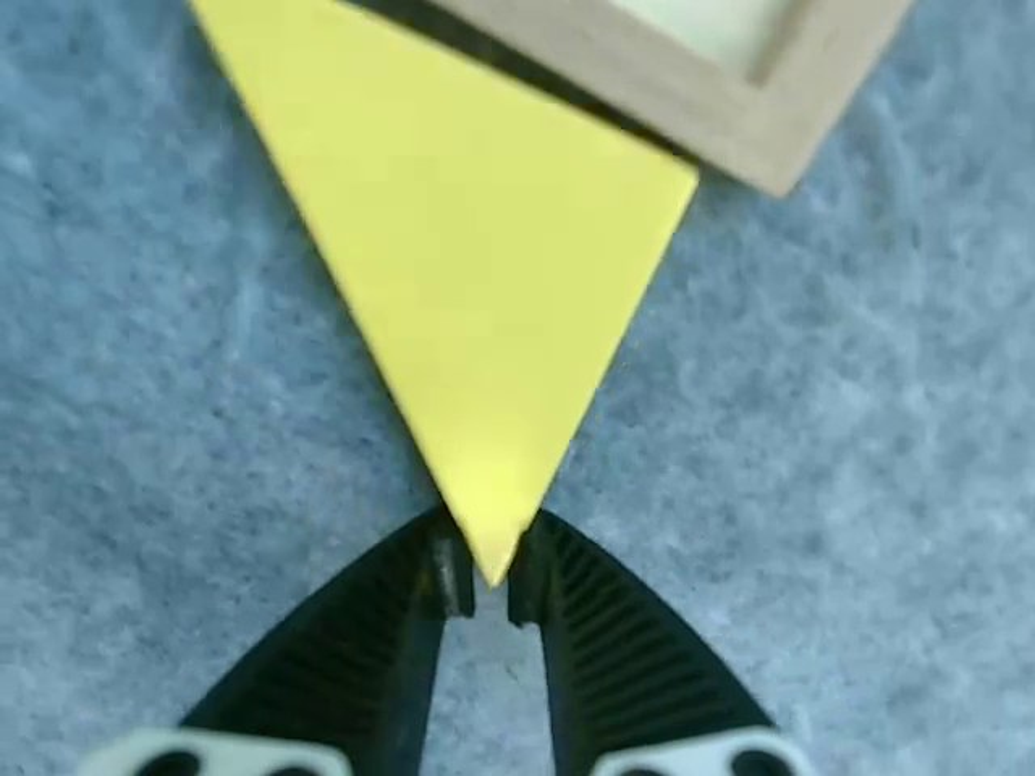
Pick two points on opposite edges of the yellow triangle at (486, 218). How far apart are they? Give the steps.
True span ≈ 4.2 cm
Opposite edges: (343, 292), (639, 141)
Span in pixels = √((639 - 343)² + (292 - 141)²) = 332 px
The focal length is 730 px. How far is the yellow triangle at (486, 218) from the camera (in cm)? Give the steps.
Distance from the camera = focal length · true span / span in pixels = 730 · 4.2 / 332 = 9.2 cm
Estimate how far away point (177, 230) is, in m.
0.103
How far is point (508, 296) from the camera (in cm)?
9.6
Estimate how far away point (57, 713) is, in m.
0.140
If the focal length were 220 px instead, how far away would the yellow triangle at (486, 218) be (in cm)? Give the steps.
Distance from the camera = focal length · true span / span in pixels = 220 · 4.2 / 332 = 2.8 cm
